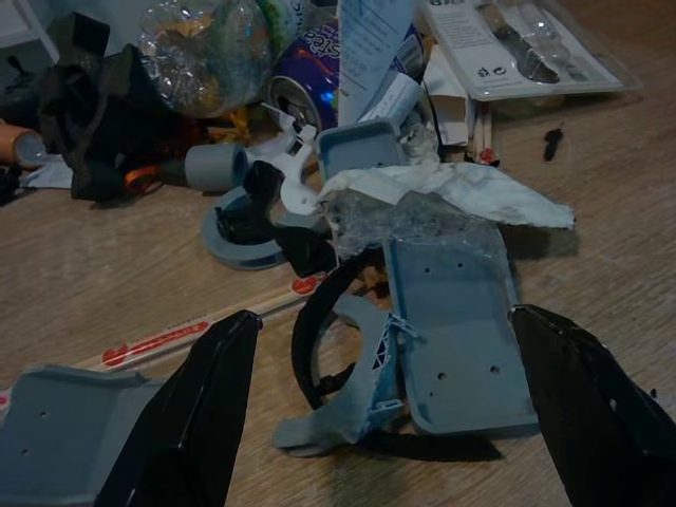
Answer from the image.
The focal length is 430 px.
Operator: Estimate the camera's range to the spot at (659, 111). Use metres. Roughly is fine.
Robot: 0.27m
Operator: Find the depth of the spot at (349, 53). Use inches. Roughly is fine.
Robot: 9in
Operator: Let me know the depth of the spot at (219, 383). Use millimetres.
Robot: 80mm
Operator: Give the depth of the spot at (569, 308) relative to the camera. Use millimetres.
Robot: 179mm
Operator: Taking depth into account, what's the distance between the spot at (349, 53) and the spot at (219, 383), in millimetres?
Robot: 209mm
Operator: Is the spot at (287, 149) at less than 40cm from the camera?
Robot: yes
